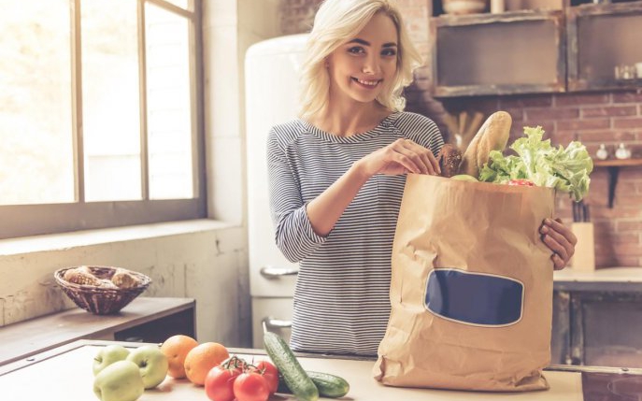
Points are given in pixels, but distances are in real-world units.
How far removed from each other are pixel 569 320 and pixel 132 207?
201 cm

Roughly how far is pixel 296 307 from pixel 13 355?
667 mm

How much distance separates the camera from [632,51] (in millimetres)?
3484

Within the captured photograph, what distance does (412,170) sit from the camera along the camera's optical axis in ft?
4.10

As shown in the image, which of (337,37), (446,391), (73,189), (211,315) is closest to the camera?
(446,391)

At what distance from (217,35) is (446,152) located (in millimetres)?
2789

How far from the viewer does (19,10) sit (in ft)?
8.39

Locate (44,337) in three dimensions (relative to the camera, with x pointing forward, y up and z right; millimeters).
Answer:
(1909, -363, -732)

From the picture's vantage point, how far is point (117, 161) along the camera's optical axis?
315 cm

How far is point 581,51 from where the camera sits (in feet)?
11.4

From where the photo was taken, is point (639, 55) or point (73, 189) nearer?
point (73, 189)

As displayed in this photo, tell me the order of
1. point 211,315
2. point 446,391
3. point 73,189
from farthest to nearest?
point 211,315 > point 73,189 > point 446,391

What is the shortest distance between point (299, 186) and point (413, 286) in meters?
0.58

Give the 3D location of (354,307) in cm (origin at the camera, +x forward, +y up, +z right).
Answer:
(164, -24, 8)

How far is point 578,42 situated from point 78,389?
297cm

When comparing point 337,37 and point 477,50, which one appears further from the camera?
point 477,50

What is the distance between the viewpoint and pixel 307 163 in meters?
1.69

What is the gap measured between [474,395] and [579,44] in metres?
2.75

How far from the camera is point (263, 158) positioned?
350 cm

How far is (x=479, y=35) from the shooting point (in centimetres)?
363

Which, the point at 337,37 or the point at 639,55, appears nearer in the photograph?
the point at 337,37

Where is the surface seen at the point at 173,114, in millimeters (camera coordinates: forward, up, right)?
(3670, 437, -751)

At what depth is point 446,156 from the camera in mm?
1266
